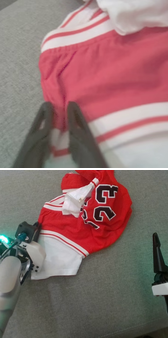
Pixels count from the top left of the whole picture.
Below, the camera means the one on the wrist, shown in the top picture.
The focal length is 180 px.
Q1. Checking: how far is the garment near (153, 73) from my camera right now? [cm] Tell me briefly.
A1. It's about 10.7 centimetres away.

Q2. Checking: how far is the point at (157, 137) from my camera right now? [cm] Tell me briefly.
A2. It's about 8.7 centimetres away.

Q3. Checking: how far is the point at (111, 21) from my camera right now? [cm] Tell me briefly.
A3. It's about 12.1 centimetres away.

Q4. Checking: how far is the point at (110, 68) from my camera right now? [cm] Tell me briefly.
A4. It's about 11.1 centimetres away.

